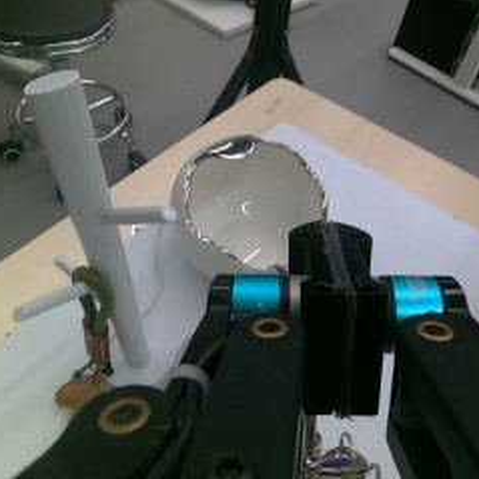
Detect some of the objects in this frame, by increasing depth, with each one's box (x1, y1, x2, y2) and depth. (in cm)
white peg stand: [24, 70, 150, 367], 16.0 cm
green cord keychain: [56, 267, 114, 417], 32.3 cm
white ceramic bowl: [172, 136, 327, 279], 40.7 cm

